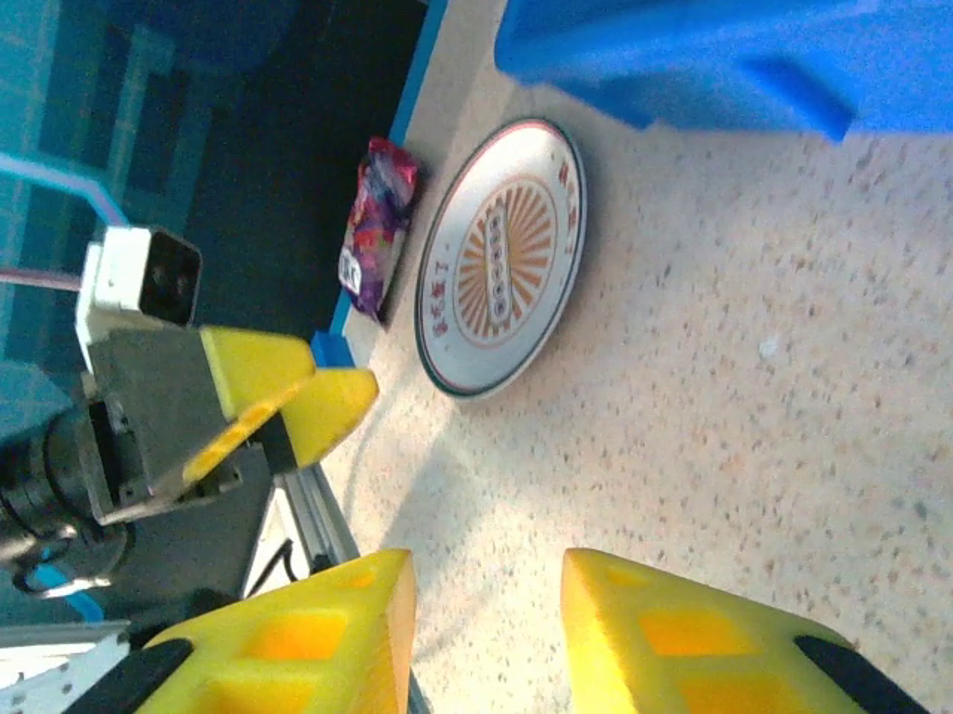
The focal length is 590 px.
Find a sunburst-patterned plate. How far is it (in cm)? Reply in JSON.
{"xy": [504, 241], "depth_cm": 37.6}
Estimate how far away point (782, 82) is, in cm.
16.4
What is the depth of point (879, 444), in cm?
18.1
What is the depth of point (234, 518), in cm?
73.9
